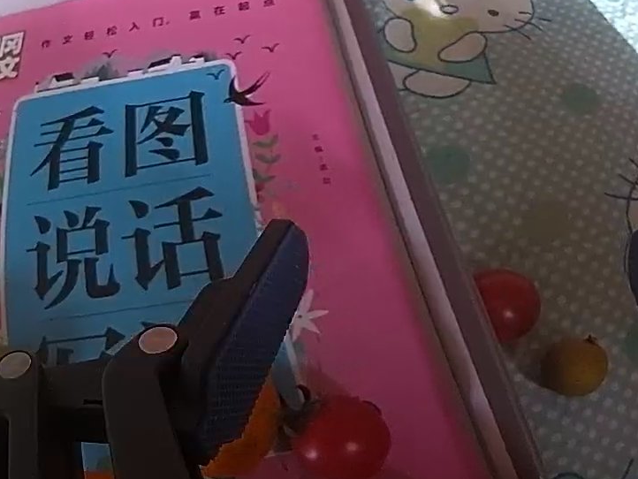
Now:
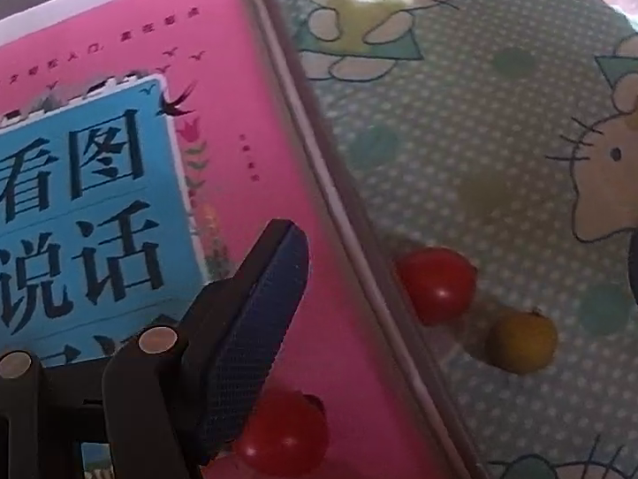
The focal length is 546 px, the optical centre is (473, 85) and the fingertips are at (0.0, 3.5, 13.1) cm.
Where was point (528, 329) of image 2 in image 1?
[584, 356]
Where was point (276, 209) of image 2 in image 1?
[343, 215]
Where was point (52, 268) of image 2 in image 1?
[99, 245]
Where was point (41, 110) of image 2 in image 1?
[95, 78]
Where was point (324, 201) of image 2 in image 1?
[394, 213]
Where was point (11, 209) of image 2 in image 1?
[55, 176]
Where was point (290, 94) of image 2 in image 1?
[367, 100]
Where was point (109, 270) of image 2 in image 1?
[163, 256]
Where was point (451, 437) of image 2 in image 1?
[509, 451]
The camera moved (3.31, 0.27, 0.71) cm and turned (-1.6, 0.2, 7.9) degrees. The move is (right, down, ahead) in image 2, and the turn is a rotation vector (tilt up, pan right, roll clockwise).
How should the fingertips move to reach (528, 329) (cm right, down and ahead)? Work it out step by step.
In image 1: (584, 356)
Lens distortion: too large to triangulate
Estimated depth ~ 16.9 cm
Right of the camera ~ 1.8 cm
Down from the camera ~ 8.1 cm
From the fingertips = (right, down, depth) - fingertips = (1.8, 8.1, 16.9) - (0.0, 3.5, 13.1) = (1.8, 4.6, 3.8) cm
Between the fingers? no
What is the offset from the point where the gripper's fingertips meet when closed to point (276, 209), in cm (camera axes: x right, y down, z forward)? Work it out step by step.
In image 1: (343, 215)
Lens distortion: too large to triangulate
Estimated depth ~ 19.5 cm
Right of the camera ~ -7.5 cm
Down from the camera ~ 4.7 cm
From the fingertips = (right, down, depth) - fingertips = (-7.5, 4.7, 19.5) - (0.0, 3.5, 13.1) = (-7.5, 1.2, 6.4) cm
Between the fingers? no
